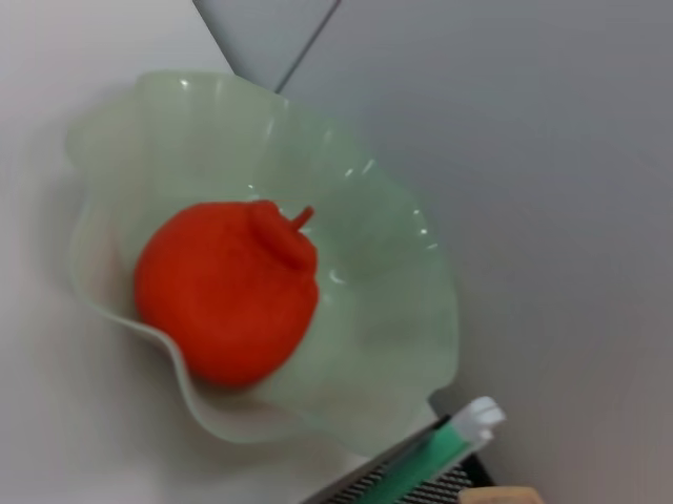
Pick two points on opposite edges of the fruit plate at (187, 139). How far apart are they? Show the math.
True span ≈ 20.1 cm
Edge pixels: (108, 102), (411, 420)
Span in pixels = √((411 - 108)² + (420 - 102)²) = 439 px
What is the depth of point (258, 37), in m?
0.46
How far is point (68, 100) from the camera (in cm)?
35.8
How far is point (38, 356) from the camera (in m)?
0.27
